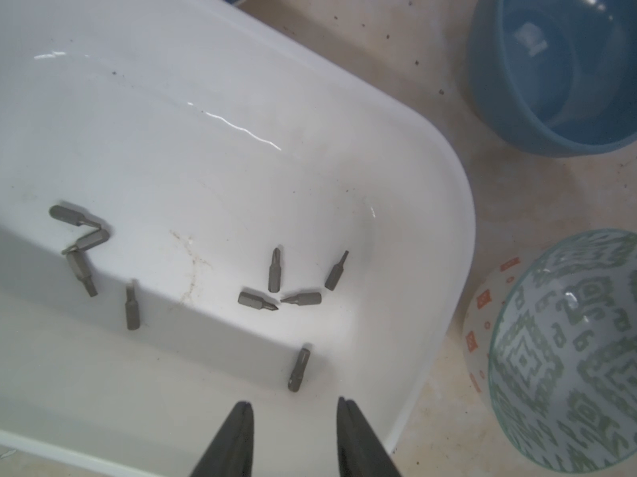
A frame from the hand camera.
- the plain blue bowl at [576, 66] offset above or below gripper aim (wrist camera): 110 mm up
- remaining stroke from the fingertips to the plain blue bowl at [576, 66]: 144 mm
- side shift to align with the grey-patterned bowl at [586, 376]: 178 mm to the right
- the grey-patterned bowl at [586, 376] forward distance from tips along the gripper's pointing direction: 58 mm
- L/R of the plain blue bowl at [576, 66] w.r.t. gripper: Right
